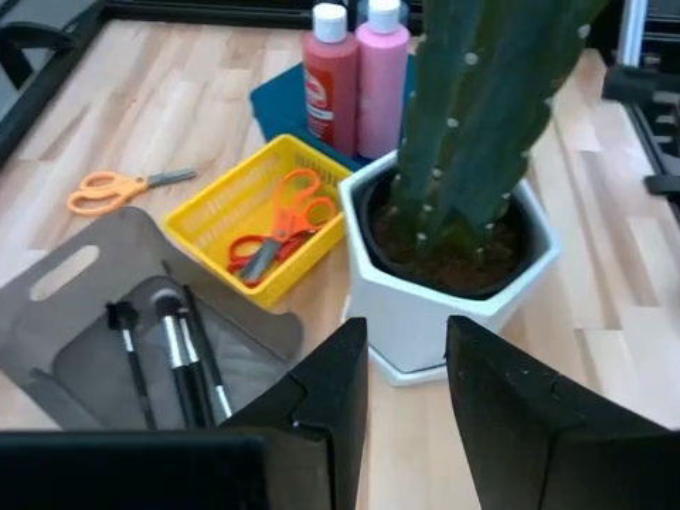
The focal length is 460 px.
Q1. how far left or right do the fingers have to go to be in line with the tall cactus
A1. Right: 0.036 meters.

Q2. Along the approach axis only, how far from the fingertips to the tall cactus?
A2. 0.102 meters.

